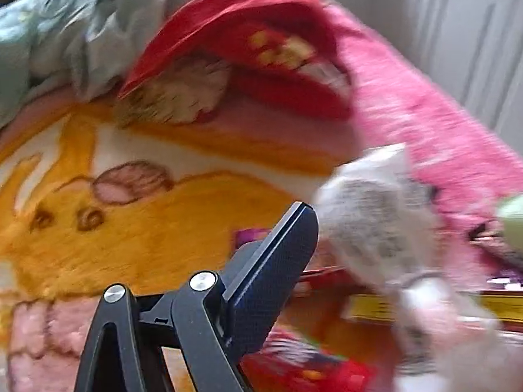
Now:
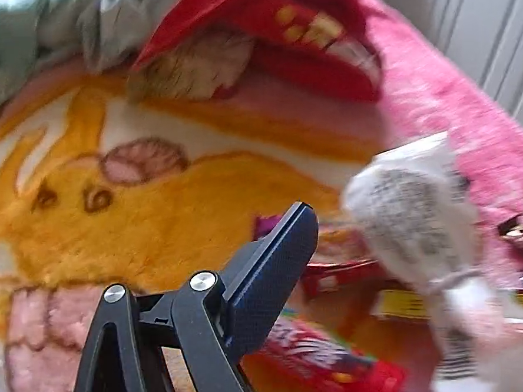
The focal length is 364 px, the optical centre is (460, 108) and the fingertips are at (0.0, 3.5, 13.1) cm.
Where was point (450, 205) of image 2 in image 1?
[407, 211]
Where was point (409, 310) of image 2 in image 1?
[378, 313]
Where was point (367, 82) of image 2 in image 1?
[337, 100]
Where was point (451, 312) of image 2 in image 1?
[407, 311]
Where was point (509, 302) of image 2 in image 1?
[469, 302]
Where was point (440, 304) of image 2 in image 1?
[397, 303]
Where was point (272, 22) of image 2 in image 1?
[247, 47]
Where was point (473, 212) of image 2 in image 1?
[432, 217]
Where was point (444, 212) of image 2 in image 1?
[402, 218]
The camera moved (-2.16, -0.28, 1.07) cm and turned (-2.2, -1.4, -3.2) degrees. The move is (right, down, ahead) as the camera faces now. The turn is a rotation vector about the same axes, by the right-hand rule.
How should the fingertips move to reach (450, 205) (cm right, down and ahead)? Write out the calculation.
Same point in image 1: (407, 211)
Lens distortion: small
Corrected for the turn = (407, 211) rotated by (2.2, 1.4, 3.2) degrees = (411, 193)
Disparity in x = 411 - 450 = -39 px
Pixels from centre = 411 - 460 = -49 px
Depth = (focal length * move right - pixels from centre * move ahead) / disparity = (364 * (-2.16) - (-49) * 1.07) / (-39) = (-786.24 - (-52.43)) / (-39) = -733.81 / (-39) = 18.8 cm
Right of the camera ~ -0.5 cm
Down from the camera ~ 5.2 cm
Offset = (right, down, depth) - fingertips = (-0.5, 5.2, 18.8) - (0.0, 3.5, 13.1) = (-0.5, 1.7, 5.7) cm
Between the fingers? no
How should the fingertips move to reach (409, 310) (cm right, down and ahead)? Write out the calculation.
Same point in image 1: (378, 313)
Lens distortion: too large to triangulate
Estimated depth ~ 17.7 cm
Right of the camera ~ -2.8 cm
Down from the camera ~ 11.2 cm
Offset = (right, down, depth) - fingertips = (-2.8, 11.2, 17.7) - (0.0, 3.5, 13.1) = (-2.8, 7.7, 4.6) cm
Between the fingers? no
